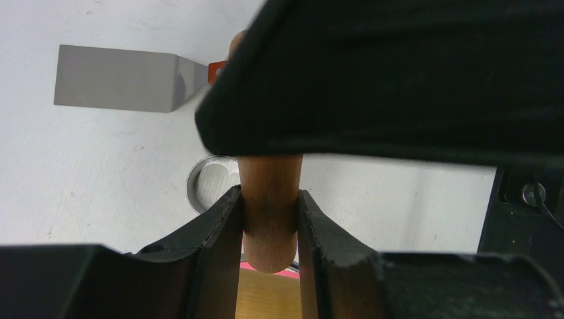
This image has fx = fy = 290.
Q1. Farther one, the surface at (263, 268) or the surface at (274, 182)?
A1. surface at (263, 268)

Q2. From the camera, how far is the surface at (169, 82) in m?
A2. 0.338

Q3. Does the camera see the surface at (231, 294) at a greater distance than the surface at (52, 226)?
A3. No.

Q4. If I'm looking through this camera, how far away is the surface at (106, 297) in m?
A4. 0.035

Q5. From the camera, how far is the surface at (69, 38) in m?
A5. 0.334

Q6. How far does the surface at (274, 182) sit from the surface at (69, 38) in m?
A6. 0.364

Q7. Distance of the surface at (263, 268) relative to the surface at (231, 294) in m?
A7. 0.048

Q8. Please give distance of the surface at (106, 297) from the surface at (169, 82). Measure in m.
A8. 0.341

